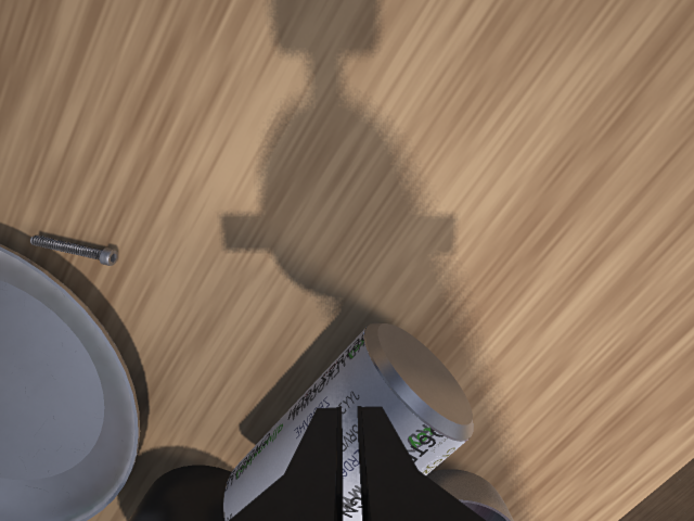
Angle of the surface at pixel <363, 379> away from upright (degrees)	37
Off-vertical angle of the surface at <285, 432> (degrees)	17
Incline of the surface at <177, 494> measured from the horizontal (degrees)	90
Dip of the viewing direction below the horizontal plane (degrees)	73
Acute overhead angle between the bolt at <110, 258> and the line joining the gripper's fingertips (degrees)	14
